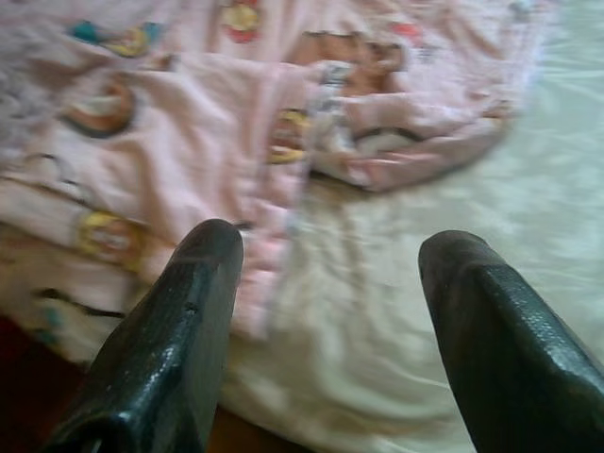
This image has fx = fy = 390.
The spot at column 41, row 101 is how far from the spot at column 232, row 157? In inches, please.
~10.5 in
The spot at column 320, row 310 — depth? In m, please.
~0.401 m
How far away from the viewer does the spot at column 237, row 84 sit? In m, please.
~0.487 m
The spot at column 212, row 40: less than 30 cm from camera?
no
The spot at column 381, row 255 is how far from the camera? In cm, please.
~44.1 cm
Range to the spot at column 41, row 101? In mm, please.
~487 mm
